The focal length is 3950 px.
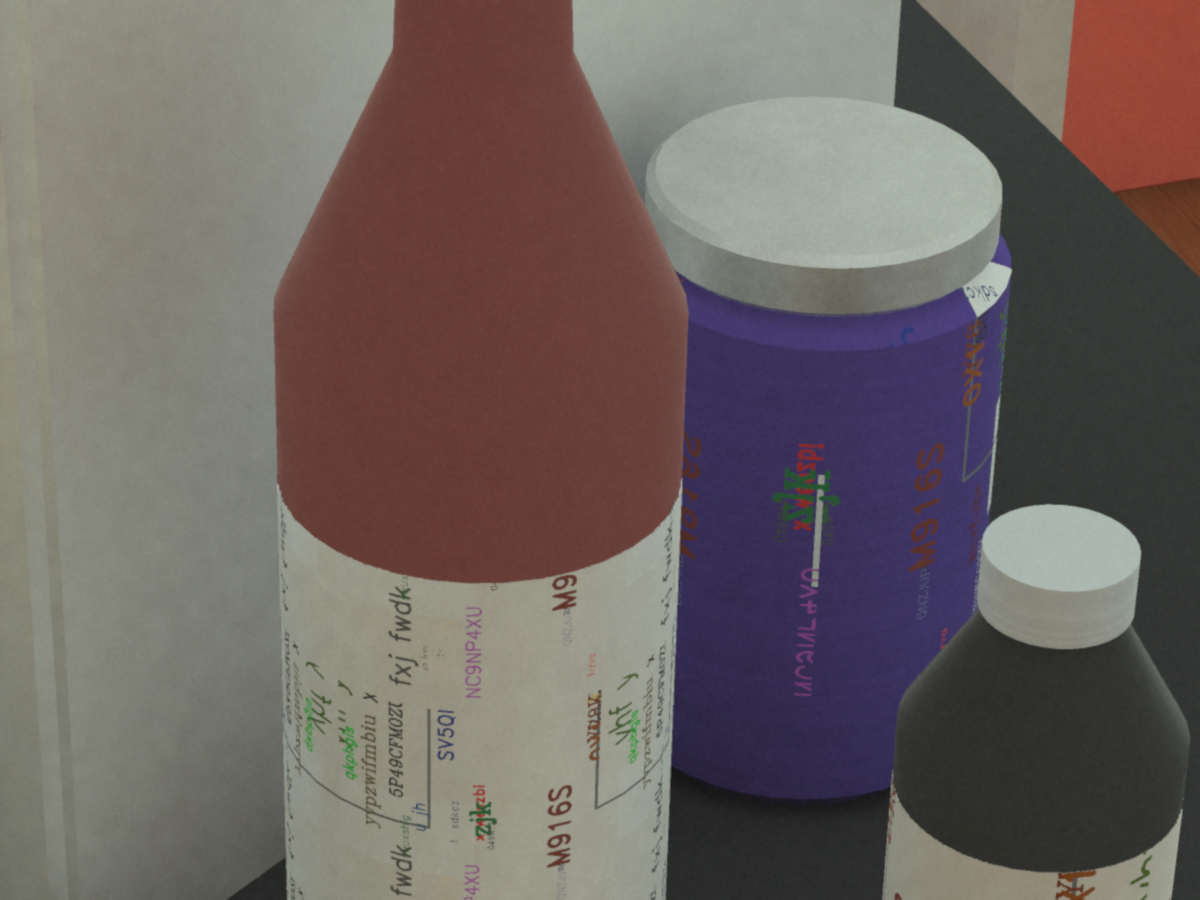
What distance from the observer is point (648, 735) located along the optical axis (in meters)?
0.752

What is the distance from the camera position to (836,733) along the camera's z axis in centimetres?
88.9

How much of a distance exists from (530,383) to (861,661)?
0.208m

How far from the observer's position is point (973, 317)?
33.39 inches

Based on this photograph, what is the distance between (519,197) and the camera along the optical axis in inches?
27.05

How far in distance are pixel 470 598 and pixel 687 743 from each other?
0.197 meters

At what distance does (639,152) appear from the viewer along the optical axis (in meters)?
0.903

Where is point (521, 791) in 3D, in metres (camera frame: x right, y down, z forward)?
(-0.015, 0.064, 0.737)

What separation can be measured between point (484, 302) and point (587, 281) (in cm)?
1.9

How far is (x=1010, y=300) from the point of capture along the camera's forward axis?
3.631ft

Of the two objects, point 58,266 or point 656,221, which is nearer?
point 58,266

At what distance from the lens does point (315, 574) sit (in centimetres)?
72.6

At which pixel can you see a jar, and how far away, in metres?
(826, 429), 0.845 metres

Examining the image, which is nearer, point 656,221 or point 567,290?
point 567,290

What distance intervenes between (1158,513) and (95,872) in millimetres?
319

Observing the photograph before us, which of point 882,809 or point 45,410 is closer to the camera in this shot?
point 45,410

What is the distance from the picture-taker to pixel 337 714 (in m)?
0.738

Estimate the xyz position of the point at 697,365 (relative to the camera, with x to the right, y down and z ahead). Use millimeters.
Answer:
(21, -18, 849)
